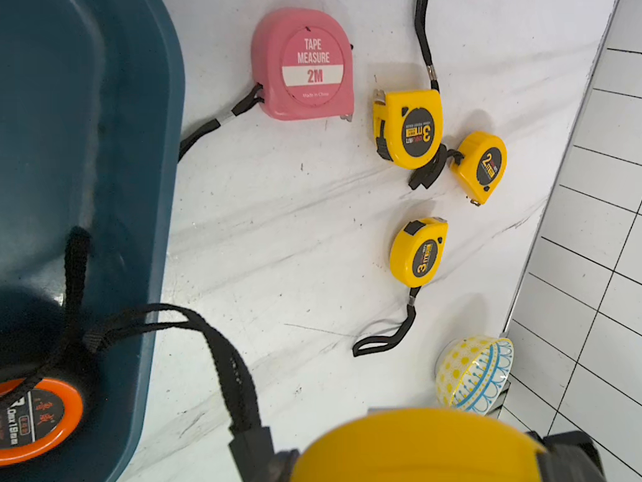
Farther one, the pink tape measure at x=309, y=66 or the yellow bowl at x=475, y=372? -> The yellow bowl.
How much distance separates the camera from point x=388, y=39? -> Approx. 29.6 centimeters.
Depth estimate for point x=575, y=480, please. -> Approx. 7.2 centimeters.
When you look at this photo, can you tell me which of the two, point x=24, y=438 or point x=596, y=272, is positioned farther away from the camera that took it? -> Point x=596, y=272.
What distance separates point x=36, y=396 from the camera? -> Approx. 22.2 centimeters.
